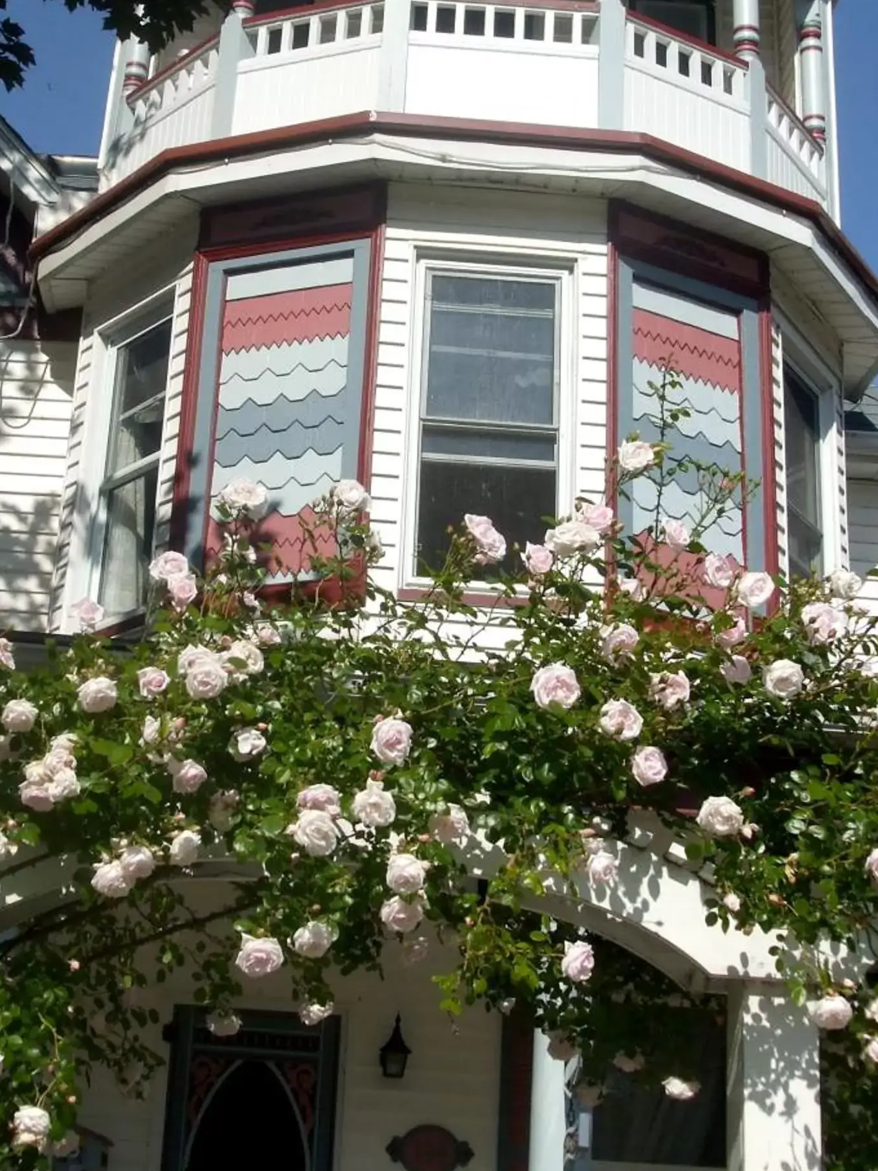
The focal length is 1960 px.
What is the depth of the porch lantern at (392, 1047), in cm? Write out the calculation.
Edges: (400, 1019), (383, 1078)
Actual span ≈ 31.4 cm
Apparent span = √((400 - 383)² + (1078 - 1019)²) = 61 px
Distance = focal length · actual span / apparent span = 1960 · 31.4 / 61 = 1008.9 cm
